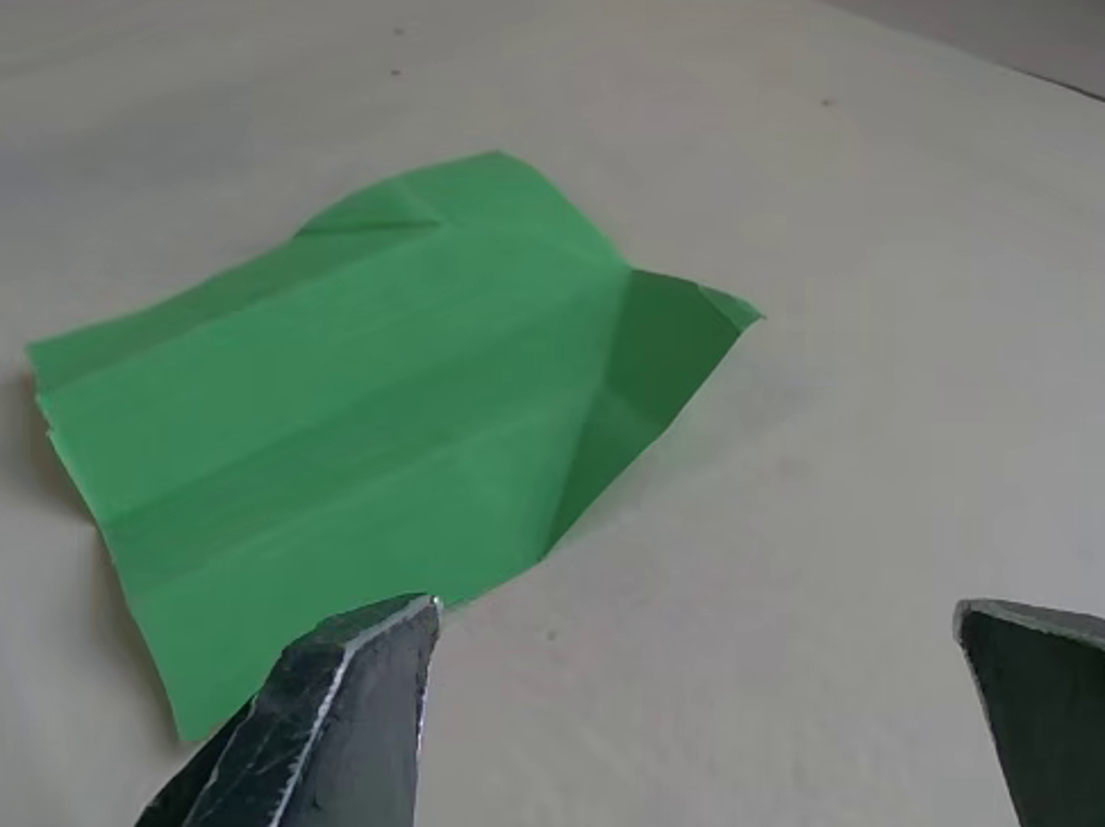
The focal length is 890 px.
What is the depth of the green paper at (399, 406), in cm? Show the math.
Physical size ≈ 15.2 cm
Edge pixels: (107, 545), (672, 278)
Apparent size = √((672 − 107)² + (545 − 278)²) = 625 px
Distance = focal length × physical size ÷ apparent size = 890 × 15.2 ÷ 625 = 21.6 cm
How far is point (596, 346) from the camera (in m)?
0.233
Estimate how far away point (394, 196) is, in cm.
26.0
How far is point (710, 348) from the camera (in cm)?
22.2
